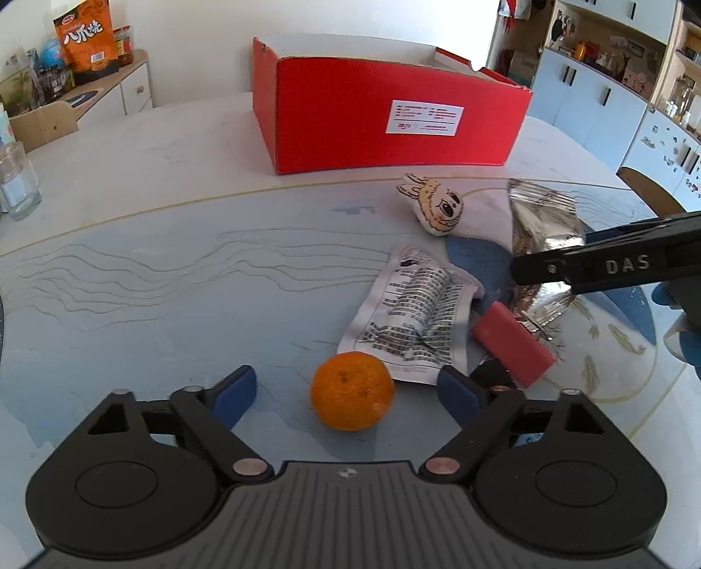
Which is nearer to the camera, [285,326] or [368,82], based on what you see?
[285,326]

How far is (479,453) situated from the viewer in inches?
2.49

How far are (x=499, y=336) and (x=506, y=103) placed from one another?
26.0 cm

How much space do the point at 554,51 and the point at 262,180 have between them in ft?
8.79

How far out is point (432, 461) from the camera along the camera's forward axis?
0.204 feet

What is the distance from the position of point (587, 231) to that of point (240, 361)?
367 mm

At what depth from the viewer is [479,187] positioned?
12.05 inches

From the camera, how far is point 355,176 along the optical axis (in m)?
0.29

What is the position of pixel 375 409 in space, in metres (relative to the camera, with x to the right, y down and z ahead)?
(0.012, 0.049, 0.130)

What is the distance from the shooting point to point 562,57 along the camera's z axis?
4.993 ft

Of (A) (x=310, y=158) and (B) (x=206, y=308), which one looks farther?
(A) (x=310, y=158)

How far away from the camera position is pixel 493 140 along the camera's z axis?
0.32 meters

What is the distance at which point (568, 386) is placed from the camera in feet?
0.56

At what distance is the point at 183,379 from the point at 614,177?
0.73m

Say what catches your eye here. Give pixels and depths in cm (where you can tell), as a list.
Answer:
- printed white sachet (416, 315): 17.3 cm
- small plush toy (438, 210): 23.0 cm
- orange (350, 391): 13.0 cm
- packet (543, 228): 17.9 cm
- red block (512, 345): 16.4 cm
- snack bag (86, 42)

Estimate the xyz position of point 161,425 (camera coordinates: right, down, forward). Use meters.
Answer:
(-0.052, 0.038, 0.077)

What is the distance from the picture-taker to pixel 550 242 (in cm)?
17.8

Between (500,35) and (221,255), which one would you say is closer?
(221,255)
